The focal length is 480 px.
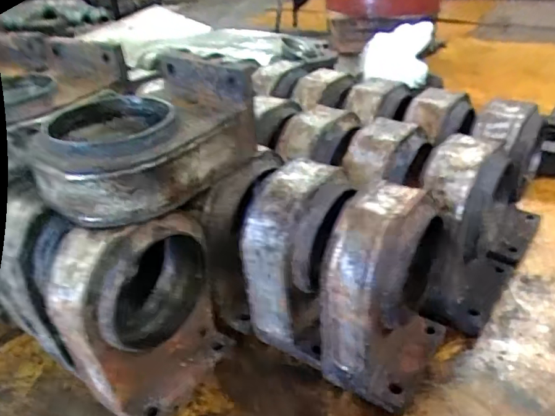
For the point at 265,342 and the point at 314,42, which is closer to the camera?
the point at 265,342

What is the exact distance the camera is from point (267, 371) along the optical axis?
0.802 meters

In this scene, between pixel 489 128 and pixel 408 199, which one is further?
pixel 489 128

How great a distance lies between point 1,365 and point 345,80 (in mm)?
952

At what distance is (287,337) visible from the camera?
0.800 metres

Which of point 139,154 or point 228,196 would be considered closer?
point 139,154

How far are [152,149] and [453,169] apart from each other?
47.8cm

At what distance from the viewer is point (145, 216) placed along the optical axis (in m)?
0.641

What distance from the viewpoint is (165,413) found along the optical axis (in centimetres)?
72.8

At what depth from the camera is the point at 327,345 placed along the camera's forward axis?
73.1 cm

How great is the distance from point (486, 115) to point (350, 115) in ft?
0.887

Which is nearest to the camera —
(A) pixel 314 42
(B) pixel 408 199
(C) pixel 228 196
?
(B) pixel 408 199

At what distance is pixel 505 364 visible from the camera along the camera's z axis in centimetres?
80.5

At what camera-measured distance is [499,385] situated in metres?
0.767

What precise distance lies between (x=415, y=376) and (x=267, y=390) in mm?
232

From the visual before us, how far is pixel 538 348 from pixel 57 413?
80.3 cm

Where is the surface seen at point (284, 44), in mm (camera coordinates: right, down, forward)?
(30, -693, 2051)

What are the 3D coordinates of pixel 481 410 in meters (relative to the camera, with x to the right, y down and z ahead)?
(0.306, 0.305, 0.728)

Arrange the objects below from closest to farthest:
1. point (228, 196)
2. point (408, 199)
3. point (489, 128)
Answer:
point (408, 199)
point (228, 196)
point (489, 128)

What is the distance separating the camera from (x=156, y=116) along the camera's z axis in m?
0.743

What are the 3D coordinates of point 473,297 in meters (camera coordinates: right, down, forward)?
(0.377, 0.172, 0.934)

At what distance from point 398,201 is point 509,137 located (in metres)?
0.404

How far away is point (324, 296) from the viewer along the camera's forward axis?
2.212 ft
